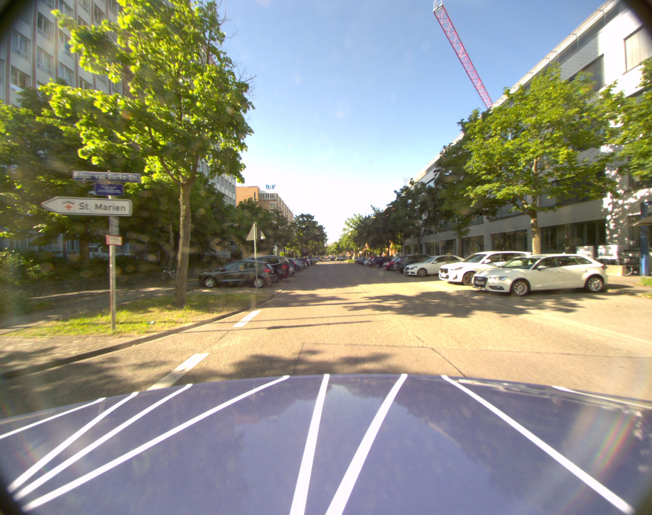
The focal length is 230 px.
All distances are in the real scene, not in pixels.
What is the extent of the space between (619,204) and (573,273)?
11544mm

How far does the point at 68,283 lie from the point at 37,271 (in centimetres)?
122

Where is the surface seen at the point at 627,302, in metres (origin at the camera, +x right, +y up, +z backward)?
(9.09, -1.28, -6.92)

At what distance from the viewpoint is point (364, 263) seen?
3886 centimetres

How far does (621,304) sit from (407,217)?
93.0 feet

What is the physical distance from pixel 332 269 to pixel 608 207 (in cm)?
2167

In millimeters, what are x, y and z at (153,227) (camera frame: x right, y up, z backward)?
(-11277, 2087, -14846)

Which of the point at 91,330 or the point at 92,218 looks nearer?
the point at 92,218

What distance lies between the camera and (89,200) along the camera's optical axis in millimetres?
10719

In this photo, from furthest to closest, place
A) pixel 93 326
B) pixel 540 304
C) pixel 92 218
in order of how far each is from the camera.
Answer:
pixel 540 304 > pixel 93 326 > pixel 92 218

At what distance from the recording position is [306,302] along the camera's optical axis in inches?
336

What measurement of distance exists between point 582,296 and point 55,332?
1528 cm

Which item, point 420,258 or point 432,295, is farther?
point 420,258

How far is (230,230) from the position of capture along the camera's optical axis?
2268 centimetres

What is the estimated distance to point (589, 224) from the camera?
1779cm

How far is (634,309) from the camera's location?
613 cm

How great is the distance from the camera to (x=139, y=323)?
5.77 metres

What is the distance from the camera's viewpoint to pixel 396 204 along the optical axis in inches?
1319

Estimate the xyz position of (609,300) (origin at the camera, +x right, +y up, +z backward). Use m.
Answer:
(8.87, -1.28, -7.19)

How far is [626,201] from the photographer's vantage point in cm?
1357

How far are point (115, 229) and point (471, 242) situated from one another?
35.0 metres

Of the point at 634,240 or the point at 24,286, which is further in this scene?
the point at 634,240

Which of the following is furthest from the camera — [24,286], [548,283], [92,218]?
[24,286]
